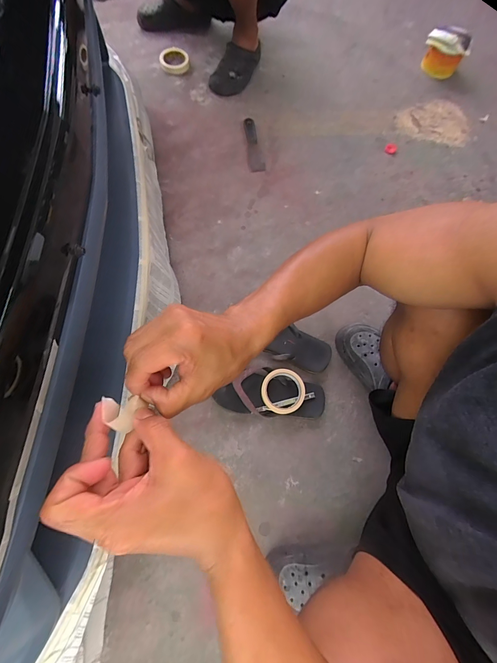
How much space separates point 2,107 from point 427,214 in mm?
683

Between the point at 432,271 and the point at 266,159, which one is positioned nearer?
the point at 432,271

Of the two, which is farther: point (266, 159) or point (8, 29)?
point (266, 159)

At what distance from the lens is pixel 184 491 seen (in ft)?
0.657

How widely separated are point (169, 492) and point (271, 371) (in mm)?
496

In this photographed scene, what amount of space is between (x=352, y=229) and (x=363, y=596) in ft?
1.332

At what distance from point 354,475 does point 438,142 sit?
1.140 metres

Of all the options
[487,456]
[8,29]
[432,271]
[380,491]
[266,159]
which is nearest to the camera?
[487,456]

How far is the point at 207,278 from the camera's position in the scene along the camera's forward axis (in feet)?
2.513

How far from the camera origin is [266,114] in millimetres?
960

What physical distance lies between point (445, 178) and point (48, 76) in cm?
108.0

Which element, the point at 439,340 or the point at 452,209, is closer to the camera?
the point at 452,209

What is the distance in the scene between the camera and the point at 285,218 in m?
0.847

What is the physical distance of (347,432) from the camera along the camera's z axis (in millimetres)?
664

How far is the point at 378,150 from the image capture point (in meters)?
0.967

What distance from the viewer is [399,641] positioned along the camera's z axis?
10.63 inches

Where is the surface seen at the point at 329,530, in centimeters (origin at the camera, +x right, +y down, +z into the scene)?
(16.8, 41.5, 60.2)

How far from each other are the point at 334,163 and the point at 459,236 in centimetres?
81.7

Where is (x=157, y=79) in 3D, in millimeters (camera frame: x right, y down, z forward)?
(-312, -861, 989)

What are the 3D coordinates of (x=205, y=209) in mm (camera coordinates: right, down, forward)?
(-129, -359, 855)

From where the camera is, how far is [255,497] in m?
0.624

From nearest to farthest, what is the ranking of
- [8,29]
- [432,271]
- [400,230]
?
[432,271], [400,230], [8,29]

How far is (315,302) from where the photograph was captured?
33.5 cm
